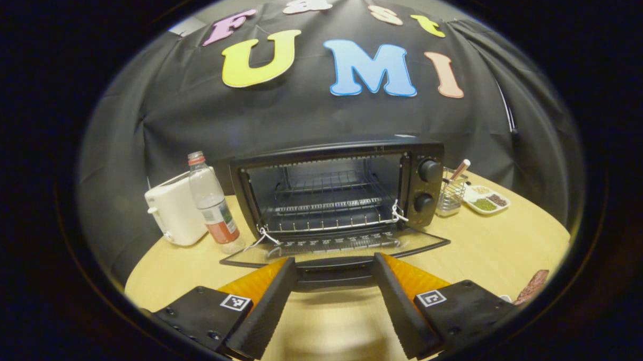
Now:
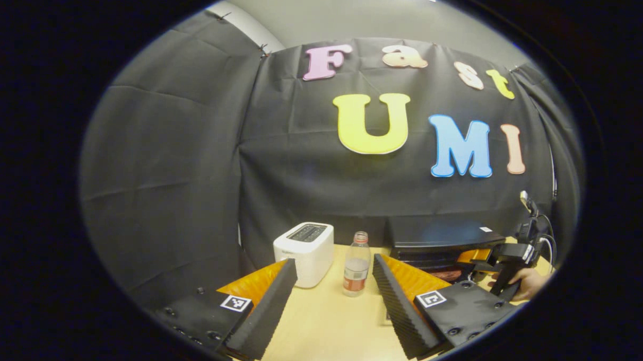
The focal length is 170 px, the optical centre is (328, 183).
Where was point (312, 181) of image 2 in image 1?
[200, 130]
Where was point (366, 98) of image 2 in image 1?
[254, 41]
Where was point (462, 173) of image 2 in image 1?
[374, 90]
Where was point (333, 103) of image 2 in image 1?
[222, 54]
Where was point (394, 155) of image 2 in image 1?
[283, 81]
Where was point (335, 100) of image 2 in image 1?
[223, 51]
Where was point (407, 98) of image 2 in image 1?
[297, 32]
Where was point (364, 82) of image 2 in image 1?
[257, 31]
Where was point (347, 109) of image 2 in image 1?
[233, 54]
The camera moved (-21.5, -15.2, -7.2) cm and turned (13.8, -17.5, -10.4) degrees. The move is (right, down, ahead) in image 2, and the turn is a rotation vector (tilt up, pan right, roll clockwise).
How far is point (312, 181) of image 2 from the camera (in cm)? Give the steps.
Same point in image 1: (200, 130)
Lens distortion: too large to triangulate
Estimated depth ~ 73.0 cm
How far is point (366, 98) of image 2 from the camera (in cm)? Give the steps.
Same point in image 1: (254, 41)
Lens distortion: too large to triangulate
Estimated depth ~ 68.6 cm
